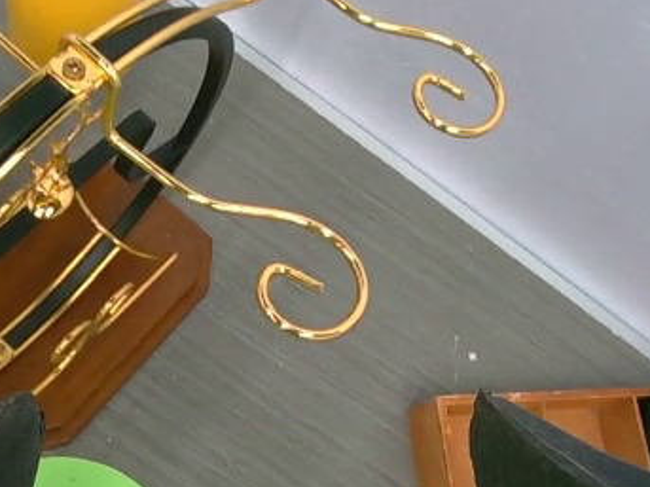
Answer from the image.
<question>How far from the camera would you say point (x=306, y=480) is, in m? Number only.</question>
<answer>0.52</answer>
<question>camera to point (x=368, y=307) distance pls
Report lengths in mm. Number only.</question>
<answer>590</answer>
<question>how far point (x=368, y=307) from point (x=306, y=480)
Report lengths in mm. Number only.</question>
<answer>146</answer>
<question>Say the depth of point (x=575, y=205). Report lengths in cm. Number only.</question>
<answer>63</answer>
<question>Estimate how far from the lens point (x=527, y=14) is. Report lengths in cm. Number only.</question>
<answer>53</answer>
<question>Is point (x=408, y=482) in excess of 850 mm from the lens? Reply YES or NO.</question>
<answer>NO</answer>
